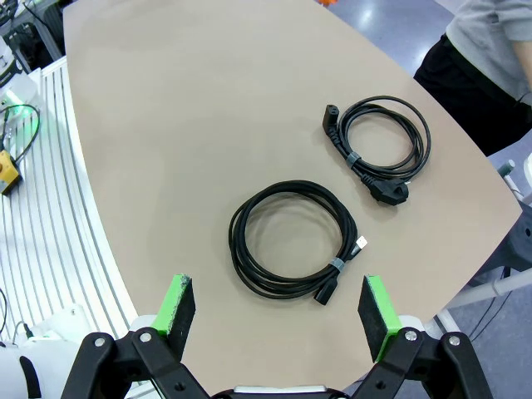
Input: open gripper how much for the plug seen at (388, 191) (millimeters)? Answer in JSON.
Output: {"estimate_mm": 28}
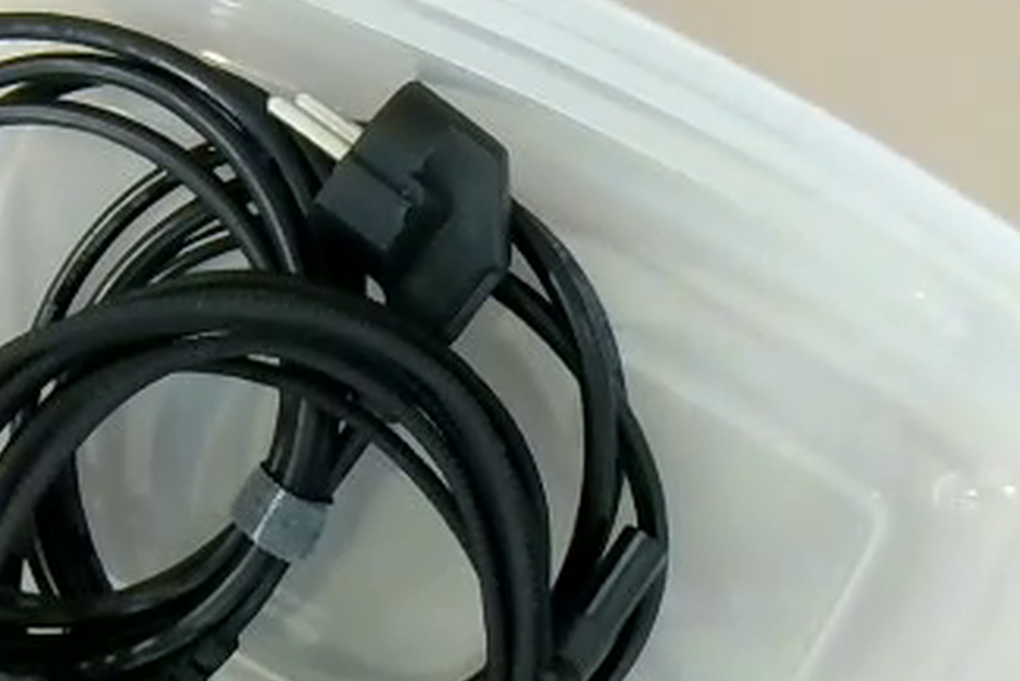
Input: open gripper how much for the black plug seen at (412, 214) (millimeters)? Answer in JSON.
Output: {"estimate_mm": 38}
